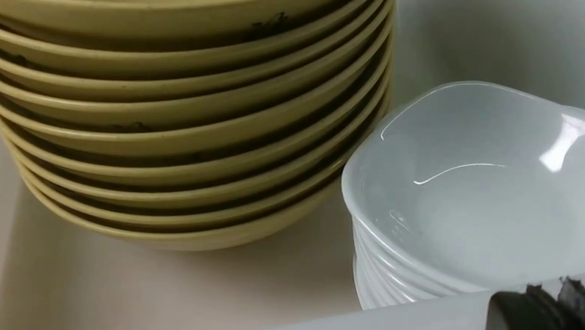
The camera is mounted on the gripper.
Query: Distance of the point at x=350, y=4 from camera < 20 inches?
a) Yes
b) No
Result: a) Yes
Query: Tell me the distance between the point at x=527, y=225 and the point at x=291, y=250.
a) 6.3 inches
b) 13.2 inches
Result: a) 6.3 inches
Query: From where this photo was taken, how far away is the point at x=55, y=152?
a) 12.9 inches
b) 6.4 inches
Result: a) 12.9 inches
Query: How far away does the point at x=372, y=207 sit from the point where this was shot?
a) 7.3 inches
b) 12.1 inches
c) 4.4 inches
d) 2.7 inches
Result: b) 12.1 inches
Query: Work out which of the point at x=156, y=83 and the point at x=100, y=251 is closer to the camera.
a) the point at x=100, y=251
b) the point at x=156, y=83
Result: b) the point at x=156, y=83
